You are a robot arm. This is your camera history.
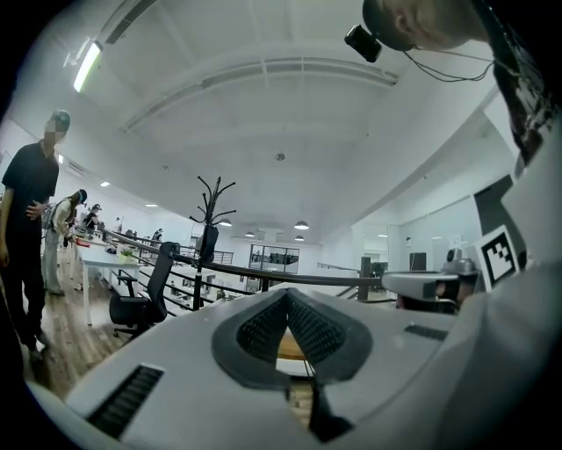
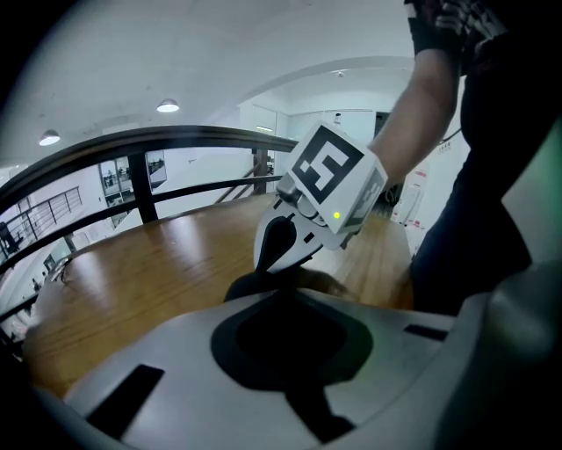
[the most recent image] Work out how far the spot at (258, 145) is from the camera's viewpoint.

about 0.57 meters

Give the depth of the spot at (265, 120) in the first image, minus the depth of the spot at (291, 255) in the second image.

2.11 meters

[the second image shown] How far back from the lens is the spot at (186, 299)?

about 0.14 meters

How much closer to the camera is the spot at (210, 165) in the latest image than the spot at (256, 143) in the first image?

1.13 meters

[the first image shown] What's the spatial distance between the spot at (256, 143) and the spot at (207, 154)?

about 1.57 meters

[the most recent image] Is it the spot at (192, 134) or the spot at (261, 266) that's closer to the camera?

the spot at (261, 266)

